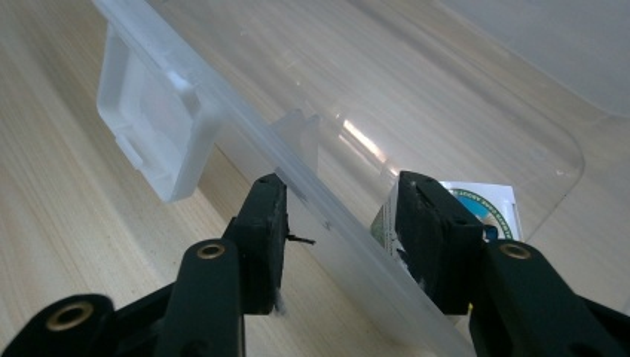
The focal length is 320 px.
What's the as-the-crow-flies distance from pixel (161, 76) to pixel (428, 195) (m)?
0.089 m
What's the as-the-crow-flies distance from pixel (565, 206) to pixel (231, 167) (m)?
0.202 m
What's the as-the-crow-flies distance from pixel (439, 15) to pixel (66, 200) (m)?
0.294 m
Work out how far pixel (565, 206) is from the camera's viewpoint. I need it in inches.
7.5 in
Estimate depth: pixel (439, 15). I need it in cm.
25.8 cm
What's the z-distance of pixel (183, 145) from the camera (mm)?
116 mm
